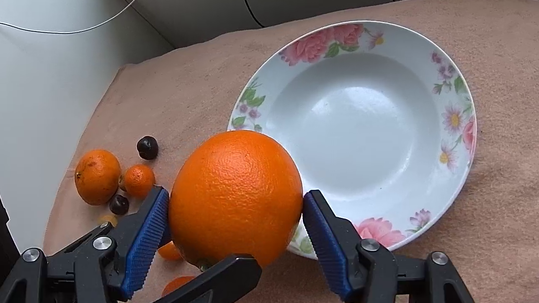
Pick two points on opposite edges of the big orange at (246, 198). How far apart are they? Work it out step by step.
Physical size ≈ 5.9 cm
Edge pixels: (168, 202), (302, 196)
Size in pixels = √((302 - 168)² + (202 - 196)²) = 134 px
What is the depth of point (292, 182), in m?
0.108
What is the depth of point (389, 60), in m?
0.167
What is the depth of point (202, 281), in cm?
7.7
